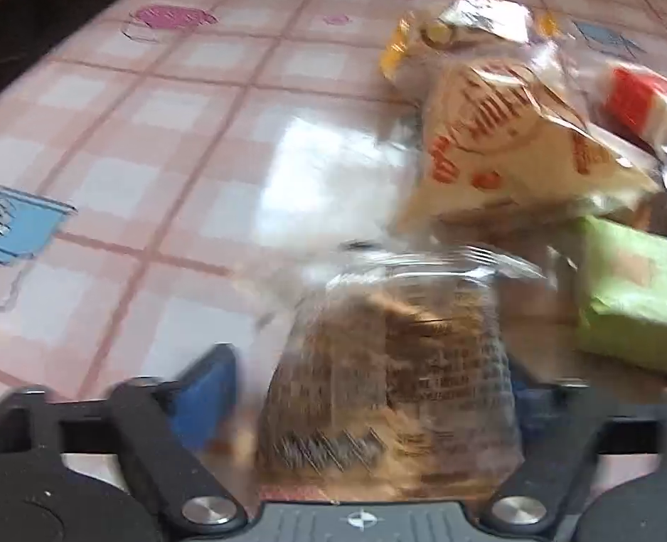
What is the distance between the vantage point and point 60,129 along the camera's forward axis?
10.22 inches

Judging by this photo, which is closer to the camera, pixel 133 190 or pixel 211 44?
pixel 133 190

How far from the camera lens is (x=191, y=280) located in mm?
186

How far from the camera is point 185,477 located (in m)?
0.073

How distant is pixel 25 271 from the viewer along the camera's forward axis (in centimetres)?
19.0

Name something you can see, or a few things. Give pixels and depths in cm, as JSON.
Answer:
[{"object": "green-wrapped snack", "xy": [639, 294], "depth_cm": 14.9}, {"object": "big cream pastry bag", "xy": [511, 149], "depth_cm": 16.5}, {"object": "desk", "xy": [113, 177], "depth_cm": 22.8}]

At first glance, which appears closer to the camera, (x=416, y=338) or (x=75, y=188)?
(x=416, y=338)

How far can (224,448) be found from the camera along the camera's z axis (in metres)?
0.144

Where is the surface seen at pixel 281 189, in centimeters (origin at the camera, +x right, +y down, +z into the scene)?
(-2.2, -3.4, 21.9)

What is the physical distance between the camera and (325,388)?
0.118m

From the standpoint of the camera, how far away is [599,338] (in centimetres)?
15.6

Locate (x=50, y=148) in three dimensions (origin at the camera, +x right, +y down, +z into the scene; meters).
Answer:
(-0.151, -0.062, 0.247)

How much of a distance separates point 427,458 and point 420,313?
0.033 metres

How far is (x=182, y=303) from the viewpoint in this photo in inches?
7.04

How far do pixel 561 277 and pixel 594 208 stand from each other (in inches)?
1.07

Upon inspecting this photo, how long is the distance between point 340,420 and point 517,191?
0.326ft

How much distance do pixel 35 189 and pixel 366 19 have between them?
24.8 cm

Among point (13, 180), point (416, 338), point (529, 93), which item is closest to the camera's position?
point (416, 338)
